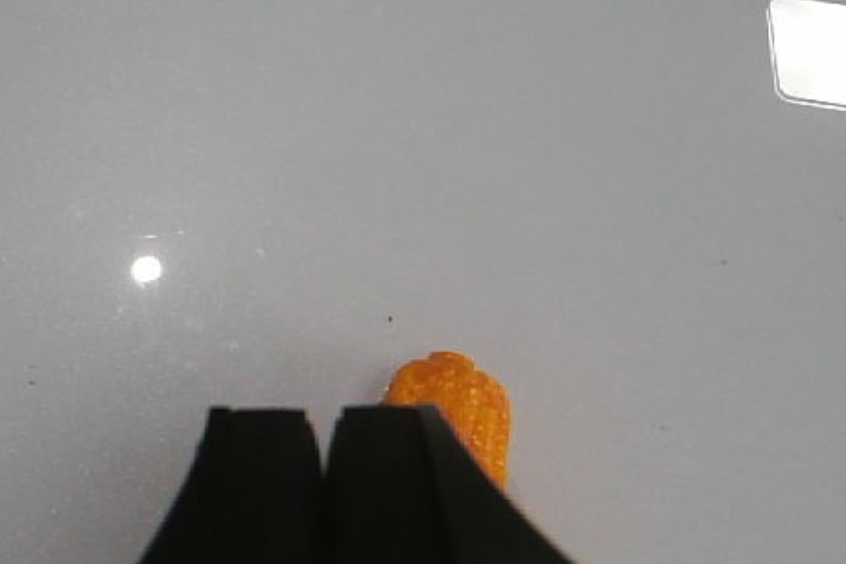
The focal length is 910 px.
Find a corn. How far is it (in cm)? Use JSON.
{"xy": [445, 380], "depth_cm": 30.9}
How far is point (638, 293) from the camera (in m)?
0.38
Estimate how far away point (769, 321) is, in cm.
37.1
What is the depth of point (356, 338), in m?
0.36
